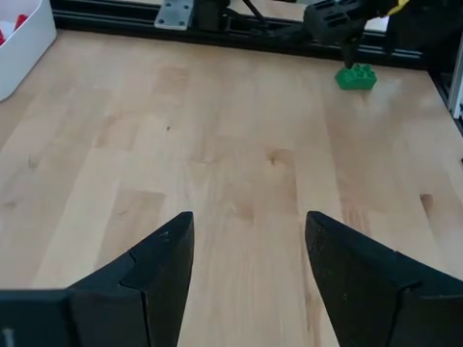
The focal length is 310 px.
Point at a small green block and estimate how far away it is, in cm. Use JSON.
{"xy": [356, 78], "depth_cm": 44.0}
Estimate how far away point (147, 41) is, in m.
0.479
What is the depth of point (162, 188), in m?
0.325
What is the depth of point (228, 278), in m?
0.275
